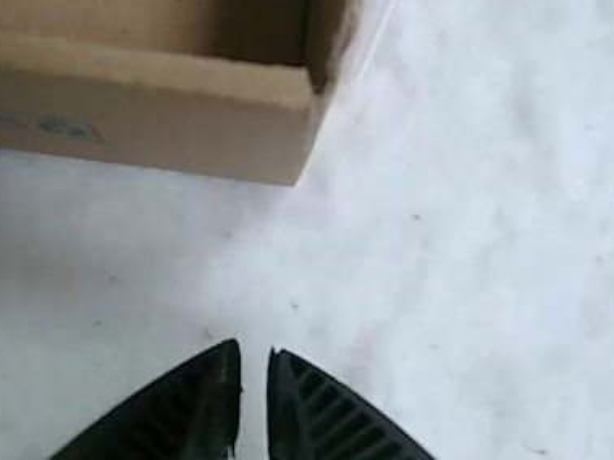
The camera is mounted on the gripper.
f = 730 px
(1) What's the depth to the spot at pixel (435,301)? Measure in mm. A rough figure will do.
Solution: 166
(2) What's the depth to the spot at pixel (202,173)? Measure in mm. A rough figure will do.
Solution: 165
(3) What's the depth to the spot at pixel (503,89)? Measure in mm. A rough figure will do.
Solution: 176
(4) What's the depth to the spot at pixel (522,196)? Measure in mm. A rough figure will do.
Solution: 172
